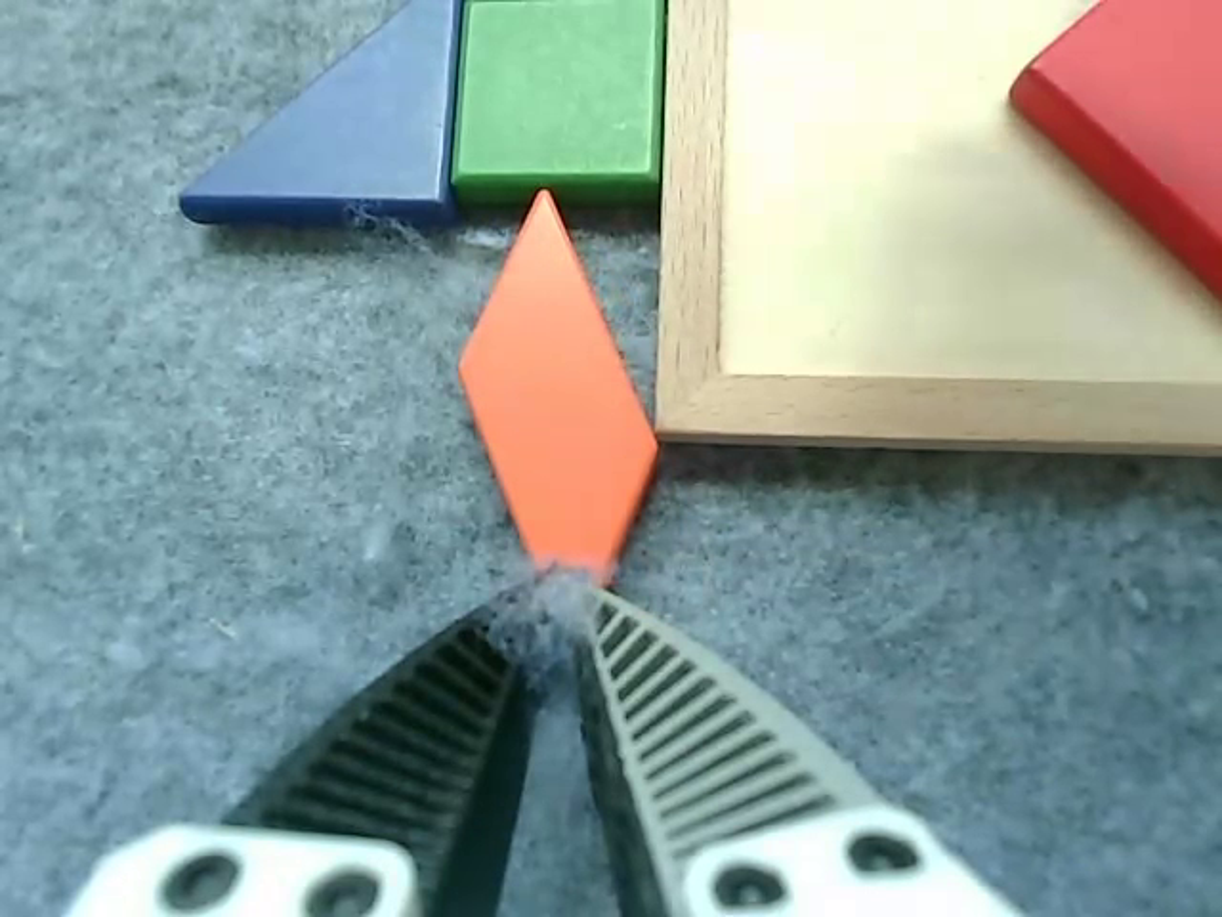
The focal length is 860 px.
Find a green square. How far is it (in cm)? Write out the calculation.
Location: (558, 113)
Edge pixels: (459, 102), (661, 102)
Size in the image = 661 - 459 = 202 px
Physical size: about 3.3 cm
Distance = focal length * physical size / size in the image = 860 * 3.3 / 202 = 14.0 cm
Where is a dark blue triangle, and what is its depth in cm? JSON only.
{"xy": [358, 148], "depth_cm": 14.4}
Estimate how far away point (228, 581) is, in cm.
14.1
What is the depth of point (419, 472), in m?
0.142
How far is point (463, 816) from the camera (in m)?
0.087
